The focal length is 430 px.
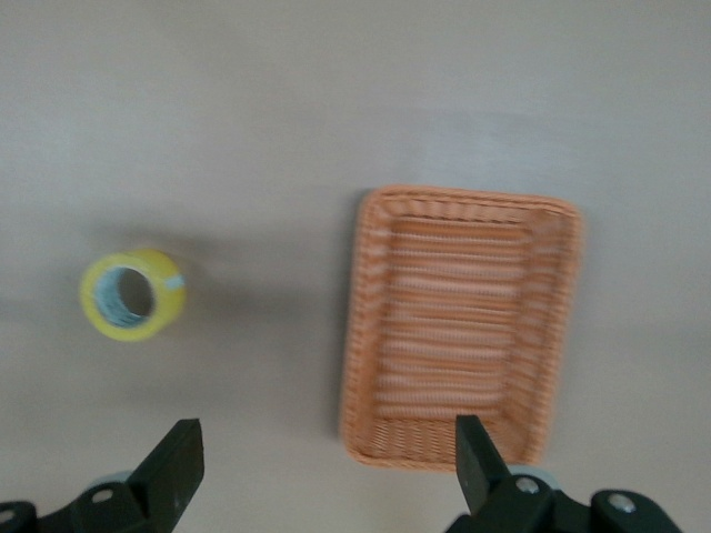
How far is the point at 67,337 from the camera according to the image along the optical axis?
578mm

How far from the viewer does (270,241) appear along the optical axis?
0.55 meters

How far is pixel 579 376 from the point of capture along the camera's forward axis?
1.838 ft

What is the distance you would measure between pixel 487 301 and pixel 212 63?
445mm

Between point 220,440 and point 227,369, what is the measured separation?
0.346ft

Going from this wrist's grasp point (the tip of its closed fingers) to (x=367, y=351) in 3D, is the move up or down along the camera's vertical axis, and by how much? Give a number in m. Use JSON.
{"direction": "down", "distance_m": 0.043}

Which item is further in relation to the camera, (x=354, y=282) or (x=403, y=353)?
(x=403, y=353)

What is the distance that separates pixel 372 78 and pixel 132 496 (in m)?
0.50

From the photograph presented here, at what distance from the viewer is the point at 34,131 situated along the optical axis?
1.741 ft

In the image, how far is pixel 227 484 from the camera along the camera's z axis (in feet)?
1.98

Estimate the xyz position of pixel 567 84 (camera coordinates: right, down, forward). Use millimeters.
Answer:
(245, -215, 500)

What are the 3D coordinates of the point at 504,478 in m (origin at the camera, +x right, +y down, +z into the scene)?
(0.038, 0.055, 0.112)

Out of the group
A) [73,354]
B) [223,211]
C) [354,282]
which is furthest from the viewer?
[73,354]

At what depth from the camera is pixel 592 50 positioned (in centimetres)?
49.3

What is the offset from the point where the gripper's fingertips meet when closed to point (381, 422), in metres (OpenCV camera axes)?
(0.042, 0.149, 0.417)

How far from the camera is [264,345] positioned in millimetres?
569

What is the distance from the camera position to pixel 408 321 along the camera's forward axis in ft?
1.82

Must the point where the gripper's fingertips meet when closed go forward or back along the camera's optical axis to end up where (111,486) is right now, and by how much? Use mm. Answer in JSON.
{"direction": "back", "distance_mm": 57}

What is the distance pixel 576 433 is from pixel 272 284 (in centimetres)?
45.1

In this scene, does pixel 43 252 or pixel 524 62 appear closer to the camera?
pixel 524 62

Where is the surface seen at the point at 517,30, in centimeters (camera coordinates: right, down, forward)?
(18.4, -27.5, 49.2)

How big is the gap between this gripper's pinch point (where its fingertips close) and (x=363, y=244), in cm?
33.4

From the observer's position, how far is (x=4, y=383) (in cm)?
59.0

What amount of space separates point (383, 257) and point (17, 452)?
0.59 m

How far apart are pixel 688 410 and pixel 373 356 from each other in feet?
1.39

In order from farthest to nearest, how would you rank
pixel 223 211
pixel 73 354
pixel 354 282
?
1. pixel 73 354
2. pixel 223 211
3. pixel 354 282
